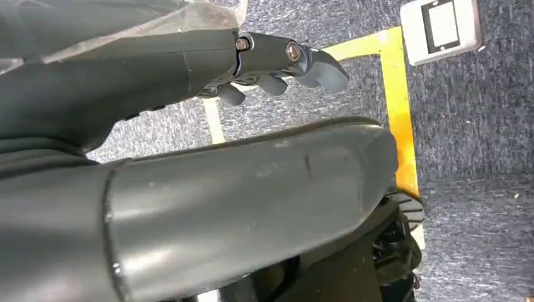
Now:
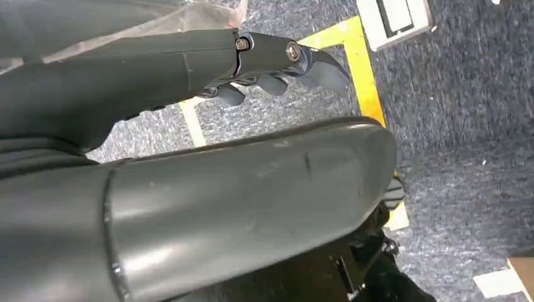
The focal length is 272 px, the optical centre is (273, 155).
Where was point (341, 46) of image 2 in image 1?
[377, 56]
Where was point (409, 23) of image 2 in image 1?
[455, 39]
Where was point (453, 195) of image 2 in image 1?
[476, 225]
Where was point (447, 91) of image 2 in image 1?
[486, 116]
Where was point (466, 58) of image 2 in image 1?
[514, 83]
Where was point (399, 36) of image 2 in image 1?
[442, 53]
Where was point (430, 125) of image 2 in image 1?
[462, 149]
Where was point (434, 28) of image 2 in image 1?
[481, 48]
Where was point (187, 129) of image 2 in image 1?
[206, 122]
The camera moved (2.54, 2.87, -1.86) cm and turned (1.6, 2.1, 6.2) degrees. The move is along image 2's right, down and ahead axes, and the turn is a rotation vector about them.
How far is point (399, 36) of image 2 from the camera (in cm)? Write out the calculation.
In image 1: (442, 53)
Lens distortion: small
With the camera's turn undone = (442, 53) rotated by (-1.6, -2.1, -6.2) degrees = (416, 47)
Shift in x = 416 − 399 = 17 px
Pixels from centre = 416 − 273 = 143 px
Depth = (focal length × move right − pixels from centre × move ahead) ÷ shift = (272 × 2.54 − 143 × (-1.86)) ÷ 17 = (690.88 − (-265.98)) ÷ 17 = 956.86 ÷ 17 = 56.3 cm
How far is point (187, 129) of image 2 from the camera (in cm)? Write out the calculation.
In image 1: (206, 122)
Lens distortion: small
With the camera's turn undone = (206, 122) rotated by (-1.6, -2.1, -6.2) degrees = (193, 137)
Shift in y = 137 − 129 = 8 px, too small to triangulate
Depth by eye ≈ 81.8 cm
